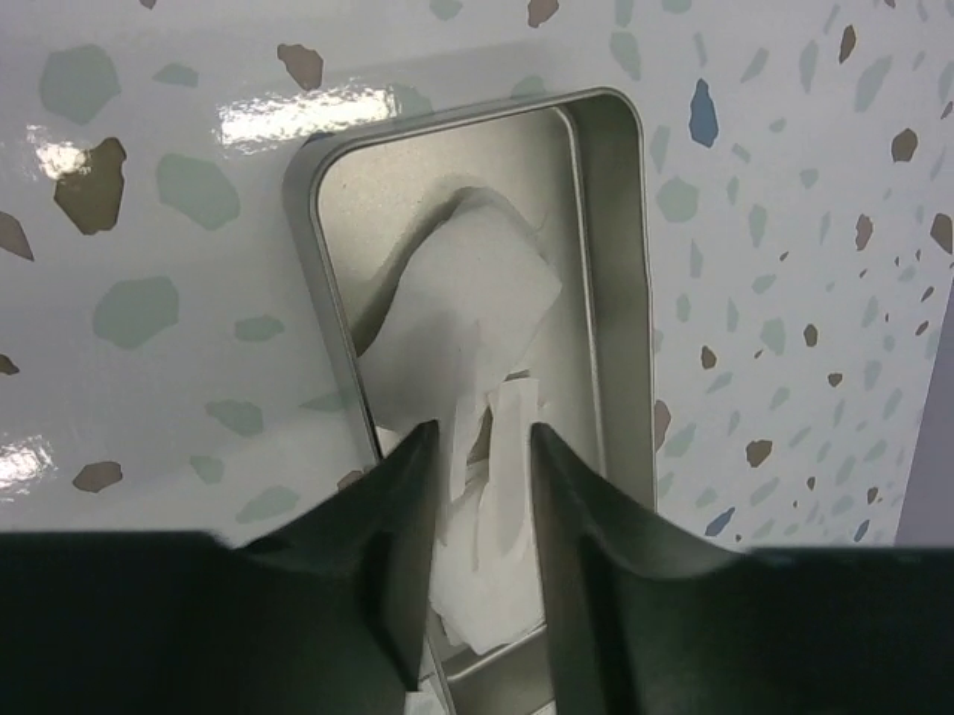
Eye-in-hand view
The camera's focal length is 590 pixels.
Q1. Say whether the metal tray at (610, 268) is less than 6 cm from the pincer tips. Reply YES or NO.
A1. NO

